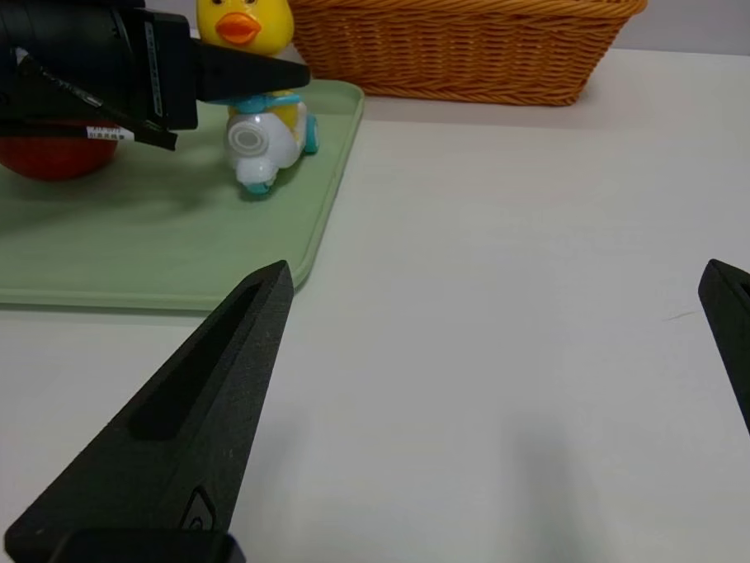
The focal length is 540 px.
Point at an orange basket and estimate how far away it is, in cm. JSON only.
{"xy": [460, 50], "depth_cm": 41.0}
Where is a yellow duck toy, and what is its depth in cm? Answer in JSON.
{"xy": [273, 126], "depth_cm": 31.1}
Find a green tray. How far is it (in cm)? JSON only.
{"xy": [141, 236], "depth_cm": 29.9}
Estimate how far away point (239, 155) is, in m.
0.316
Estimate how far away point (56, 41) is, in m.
0.230
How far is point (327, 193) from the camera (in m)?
0.322
